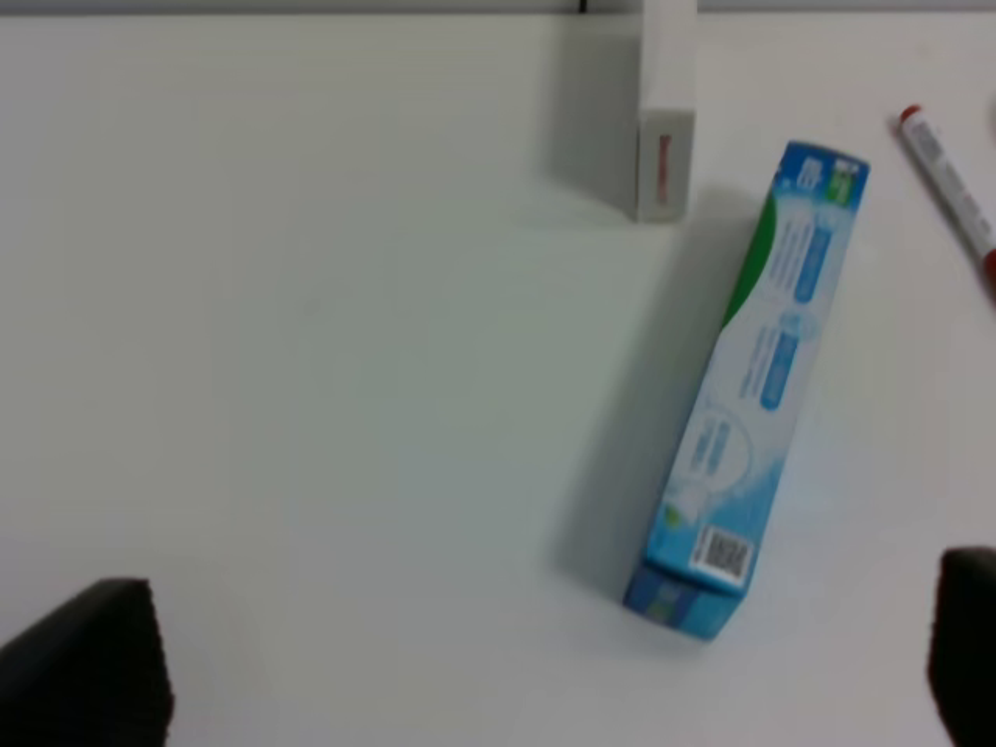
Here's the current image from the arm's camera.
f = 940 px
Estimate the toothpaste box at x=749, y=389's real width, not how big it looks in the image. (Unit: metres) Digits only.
0.040
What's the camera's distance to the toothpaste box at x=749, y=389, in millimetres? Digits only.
392
